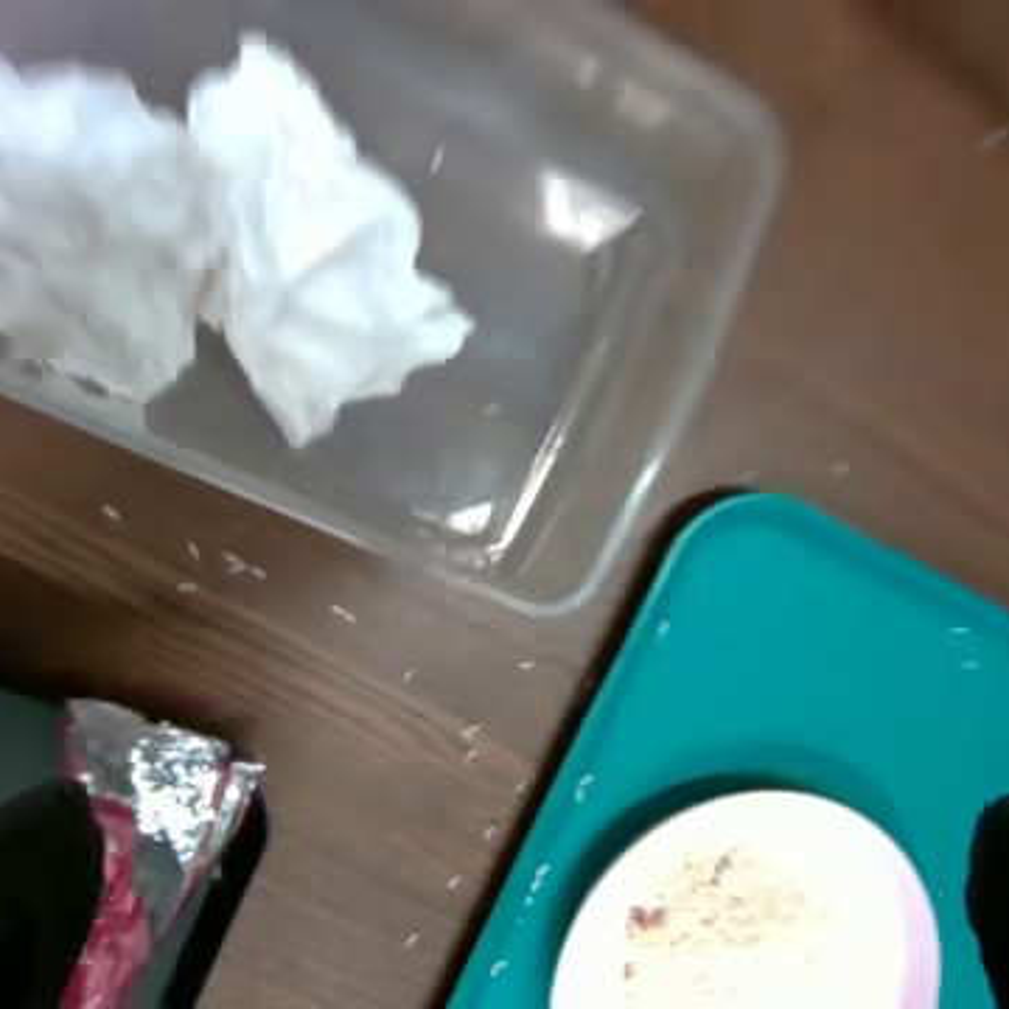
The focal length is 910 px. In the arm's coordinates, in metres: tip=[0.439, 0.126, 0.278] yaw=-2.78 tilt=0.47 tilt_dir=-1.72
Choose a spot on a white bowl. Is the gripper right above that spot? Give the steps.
White bowl: pixel (850, 864)
Going straight down, the gripper lands at: (368, 549)
Offset right in the picture ≈ 0.216 m
Offset up in the picture ≈ -0.148 m
Picture right, in the arm's axes = (cos(yaw), sin(yaw)) = (cos(-2.78), sin(-2.78)) = (-0.935, -0.354)
Picture up, in the arm's axes = (-sin(yaw), cos(yaw)) = (0.354, -0.935)
Move = offset right × picture right + offset up × picture up = 0.216 × (-0.935, -0.354) + (-0.148) × (0.354, -0.935) = (-0.254, 0.062) m
Goal = tip + move = (0.439, 0.126) + (-0.254, 0.062) = (0.185, 0.188) m
Length of the move = √((-0.254)² + 0.062²) = 0.261 m
Lined up (within 0.02 m)? 0.261 ≥ 0.02, so no
